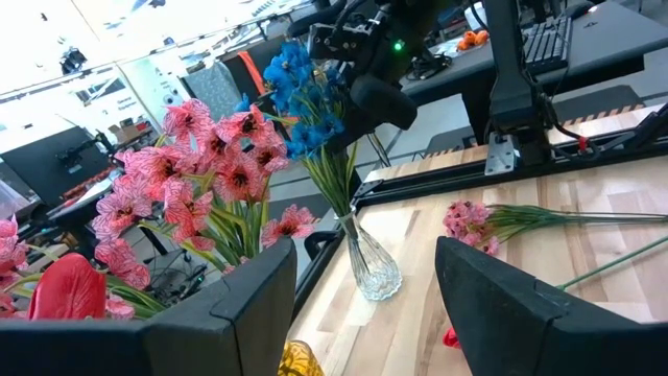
Q: how about the red flower at (70, 290), up or down from the gripper's centerline in the gripper cam?
A: down
Q: how about the yellow vase at (295, 351), up or down from the gripper's centerline in the gripper cam?
A: down
Q: Along the direction of approach, how far does the red flower at (70, 290) lie ahead of the tips in cm? Leave out the unit.
A: 3.4
Q: Report fingertip-to-pink flower at (295, 225) range. Answer in cm. Leave out the unit.
A: 10.6
Q: Exercise: find the lateral displacement from the fingertips to the yellow vase at (295, 351). Answer in cm.
A: left: 5.7
Q: Where is the red flower at (70, 290) left-right relative to the gripper fingers, and how far in cm?
A: left: 13.5
